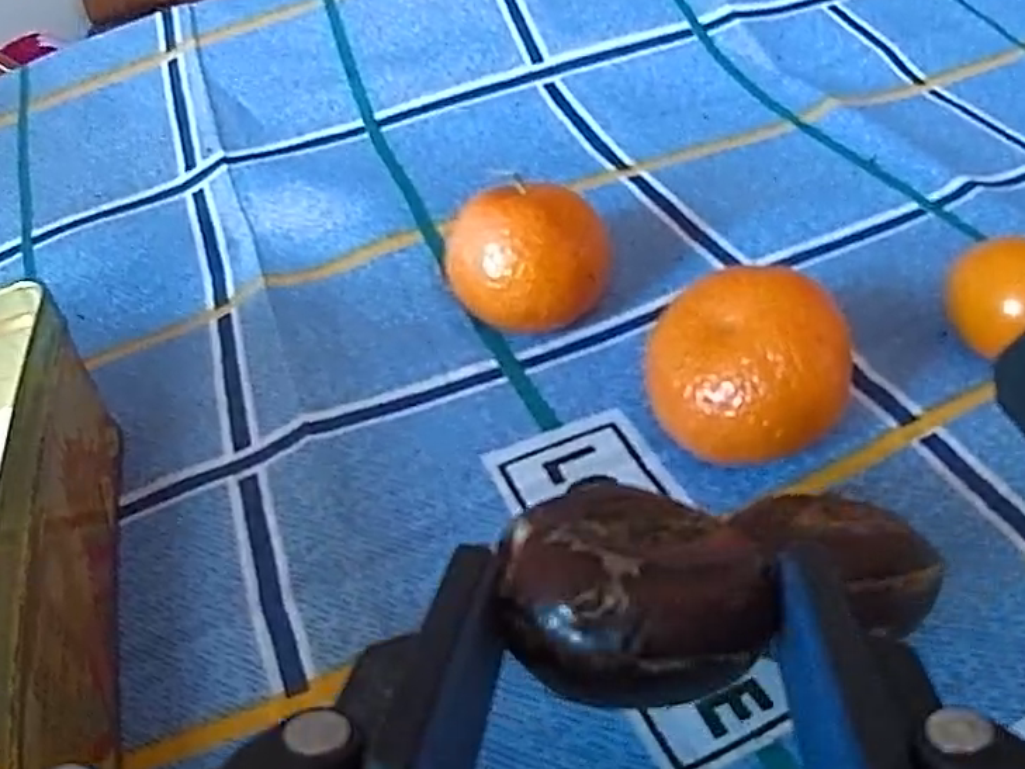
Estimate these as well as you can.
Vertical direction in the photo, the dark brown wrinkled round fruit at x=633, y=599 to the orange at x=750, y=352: up.
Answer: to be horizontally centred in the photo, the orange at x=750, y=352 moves left.
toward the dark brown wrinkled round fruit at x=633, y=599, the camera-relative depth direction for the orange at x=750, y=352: closer
